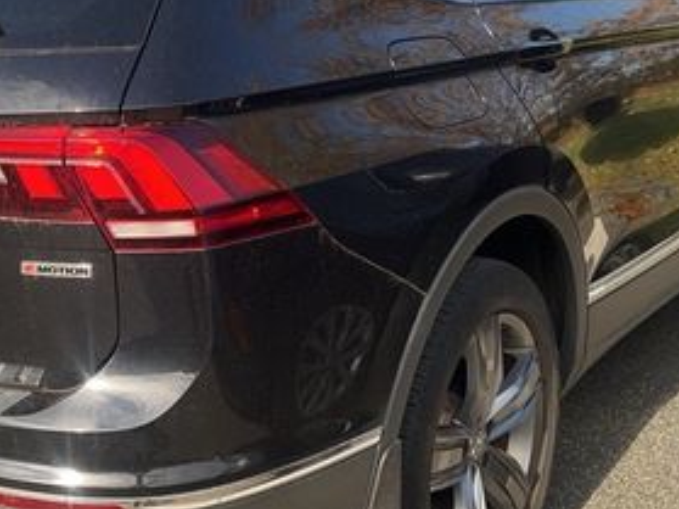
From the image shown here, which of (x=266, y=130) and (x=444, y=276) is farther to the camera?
(x=444, y=276)

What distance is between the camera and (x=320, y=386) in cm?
209

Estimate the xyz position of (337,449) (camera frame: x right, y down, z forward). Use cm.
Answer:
(-1, 34, 216)

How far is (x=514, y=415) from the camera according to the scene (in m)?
2.88

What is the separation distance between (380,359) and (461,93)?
609 millimetres

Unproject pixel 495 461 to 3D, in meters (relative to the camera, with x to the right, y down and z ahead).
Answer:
(0.35, 0.47, 2.84)

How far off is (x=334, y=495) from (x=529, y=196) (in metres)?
0.87

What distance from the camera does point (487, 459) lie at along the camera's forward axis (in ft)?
9.22

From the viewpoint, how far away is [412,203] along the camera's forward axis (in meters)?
2.29

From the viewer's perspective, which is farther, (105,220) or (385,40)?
(385,40)

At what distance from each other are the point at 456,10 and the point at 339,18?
427 millimetres

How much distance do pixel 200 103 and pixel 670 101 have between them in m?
1.99

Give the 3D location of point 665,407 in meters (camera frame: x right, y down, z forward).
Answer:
(1.02, 0.48, 3.97)

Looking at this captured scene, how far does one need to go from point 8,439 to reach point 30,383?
10 centimetres

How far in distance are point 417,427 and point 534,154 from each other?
710 mm

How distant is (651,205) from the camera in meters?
3.49

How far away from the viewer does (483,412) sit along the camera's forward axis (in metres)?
2.74

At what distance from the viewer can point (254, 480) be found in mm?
2020

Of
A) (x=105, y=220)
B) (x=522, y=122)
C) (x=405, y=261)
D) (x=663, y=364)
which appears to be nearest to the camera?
(x=105, y=220)

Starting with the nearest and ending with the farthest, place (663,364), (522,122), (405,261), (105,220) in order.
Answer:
(105,220), (405,261), (522,122), (663,364)

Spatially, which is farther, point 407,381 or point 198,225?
point 407,381

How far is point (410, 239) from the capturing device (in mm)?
2275

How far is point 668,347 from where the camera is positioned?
4499mm
